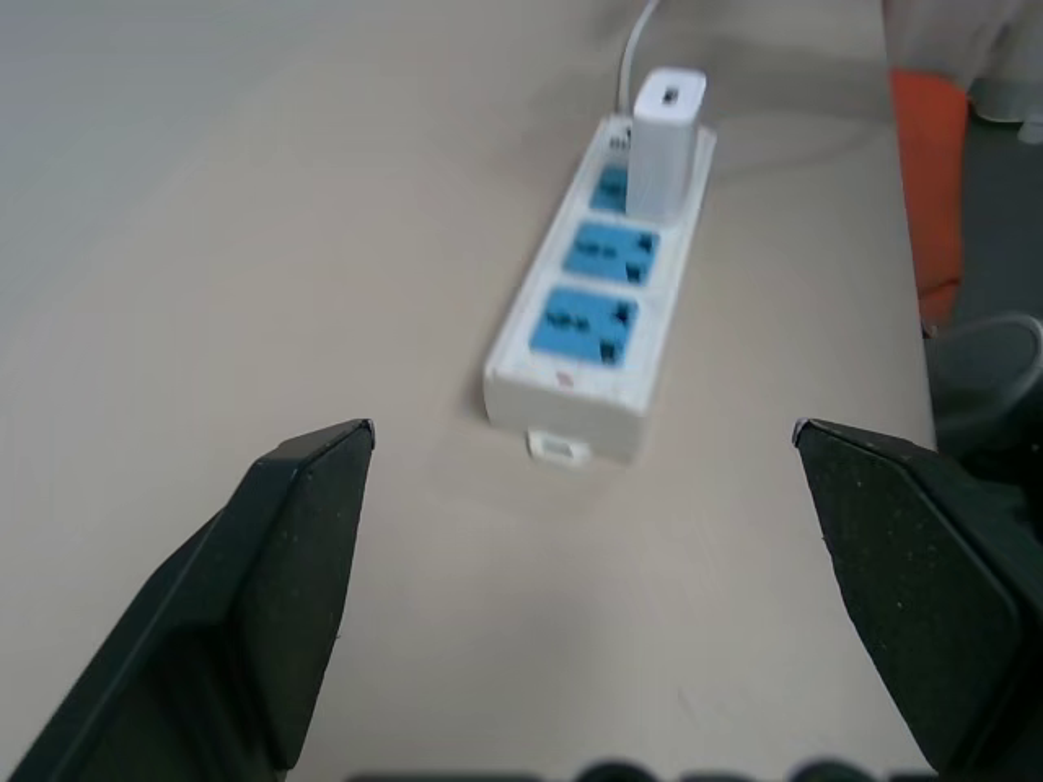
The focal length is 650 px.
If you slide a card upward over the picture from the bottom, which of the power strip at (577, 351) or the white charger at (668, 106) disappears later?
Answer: The white charger
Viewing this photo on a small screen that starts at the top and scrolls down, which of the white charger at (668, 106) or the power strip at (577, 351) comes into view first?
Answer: The white charger
